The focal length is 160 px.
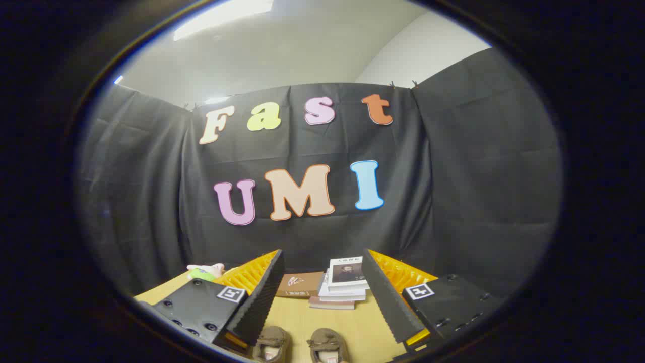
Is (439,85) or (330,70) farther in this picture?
(330,70)

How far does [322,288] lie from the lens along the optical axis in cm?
53.1

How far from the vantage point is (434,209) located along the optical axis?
3.200ft

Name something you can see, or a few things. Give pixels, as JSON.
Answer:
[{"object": "table", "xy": [302, 317]}]

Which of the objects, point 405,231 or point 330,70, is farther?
point 330,70

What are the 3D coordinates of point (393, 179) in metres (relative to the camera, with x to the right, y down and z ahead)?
(0.429, -0.064, 1.006)

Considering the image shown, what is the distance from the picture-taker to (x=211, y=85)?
5.310 feet

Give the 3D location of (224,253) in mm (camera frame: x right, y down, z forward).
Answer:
(-691, 510, 889)

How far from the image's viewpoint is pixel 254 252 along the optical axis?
36.11 inches

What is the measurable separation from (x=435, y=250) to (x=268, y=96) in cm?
182.6

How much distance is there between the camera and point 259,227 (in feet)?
3.104

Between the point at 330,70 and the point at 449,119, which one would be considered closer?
the point at 449,119

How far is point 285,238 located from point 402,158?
961 mm

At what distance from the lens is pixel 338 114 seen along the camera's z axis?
1.065 m

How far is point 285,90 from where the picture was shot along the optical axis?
107.6 centimetres

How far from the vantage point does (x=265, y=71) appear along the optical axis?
5.745ft

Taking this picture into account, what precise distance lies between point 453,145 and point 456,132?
11.3 cm

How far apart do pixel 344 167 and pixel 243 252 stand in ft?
3.012
